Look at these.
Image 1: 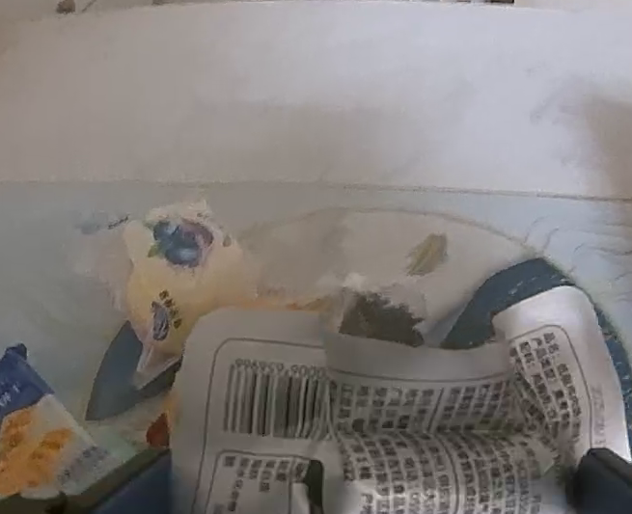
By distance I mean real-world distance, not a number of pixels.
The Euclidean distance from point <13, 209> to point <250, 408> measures 366 millimetres.
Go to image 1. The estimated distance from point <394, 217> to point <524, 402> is 262 millimetres.
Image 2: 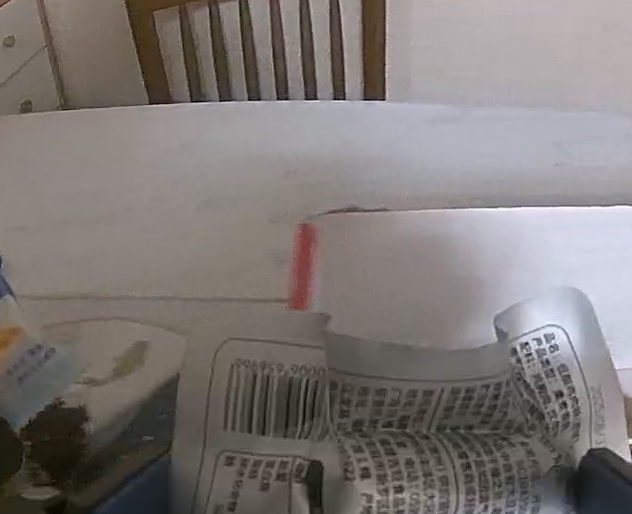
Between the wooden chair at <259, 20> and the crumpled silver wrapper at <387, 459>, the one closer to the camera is the crumpled silver wrapper.
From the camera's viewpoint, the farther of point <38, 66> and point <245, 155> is point <38, 66>.
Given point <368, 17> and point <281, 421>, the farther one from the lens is point <368, 17>.
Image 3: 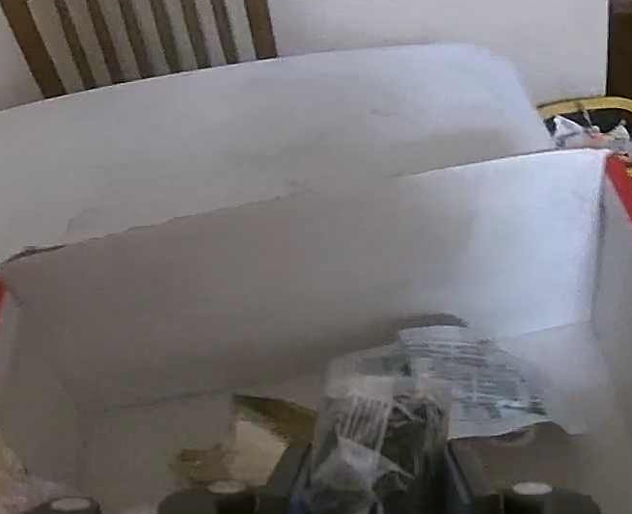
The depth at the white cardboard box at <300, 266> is 315 millimetres.
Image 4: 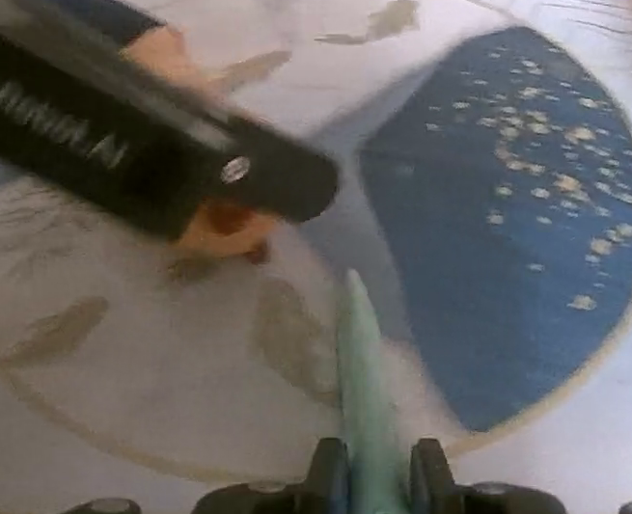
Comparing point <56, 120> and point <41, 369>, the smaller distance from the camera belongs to point <56, 120>.
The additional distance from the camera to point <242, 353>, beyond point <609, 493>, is 37 millimetres.
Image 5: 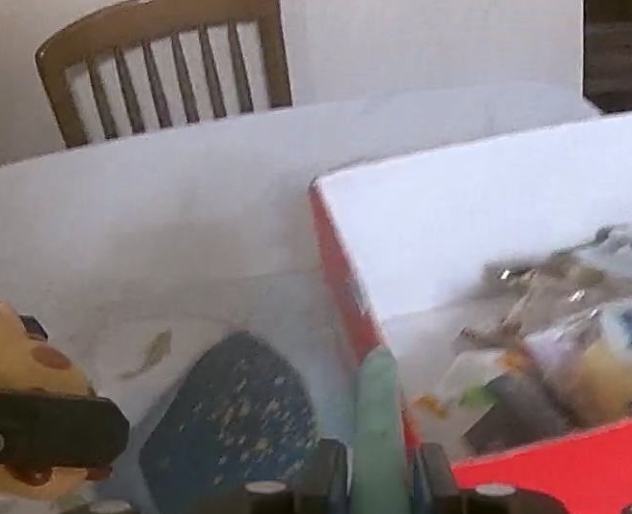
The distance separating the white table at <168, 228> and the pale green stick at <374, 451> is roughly 478 millimetres.
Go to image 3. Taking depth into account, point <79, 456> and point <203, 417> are 68 millimetres apart.
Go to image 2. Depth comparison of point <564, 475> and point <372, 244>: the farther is point <372, 244>.
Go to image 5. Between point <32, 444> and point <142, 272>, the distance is 398 millimetres.
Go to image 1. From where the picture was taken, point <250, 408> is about 132 millimetres away.
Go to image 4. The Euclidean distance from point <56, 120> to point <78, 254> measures 130 millimetres.
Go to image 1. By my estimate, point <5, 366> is 209 millimetres from the camera.
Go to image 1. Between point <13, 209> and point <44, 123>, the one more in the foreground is point <13, 209>.
